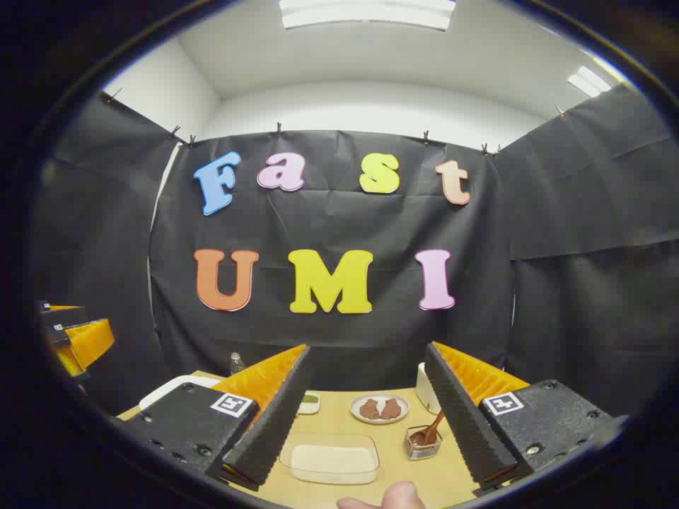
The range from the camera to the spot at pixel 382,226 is 1.022 meters.
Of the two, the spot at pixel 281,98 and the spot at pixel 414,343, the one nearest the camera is the spot at pixel 414,343.
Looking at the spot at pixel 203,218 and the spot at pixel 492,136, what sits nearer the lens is the spot at pixel 203,218.
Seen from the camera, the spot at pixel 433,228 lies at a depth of 1.035 meters.
